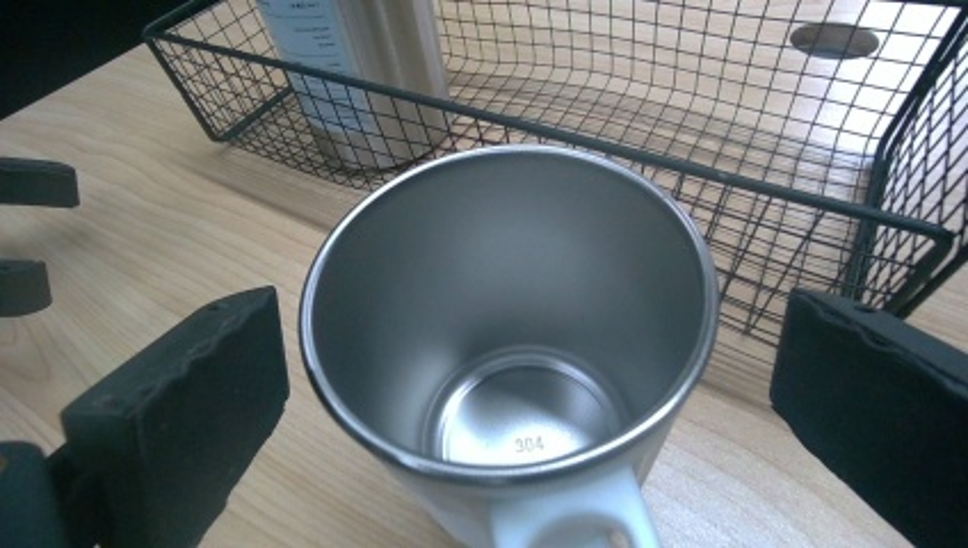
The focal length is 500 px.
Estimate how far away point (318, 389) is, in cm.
8.1
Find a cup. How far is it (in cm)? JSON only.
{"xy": [510, 313], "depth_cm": 16.0}
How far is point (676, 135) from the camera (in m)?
0.28
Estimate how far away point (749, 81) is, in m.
0.31
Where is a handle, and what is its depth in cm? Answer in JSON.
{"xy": [592, 508], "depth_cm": 8.3}
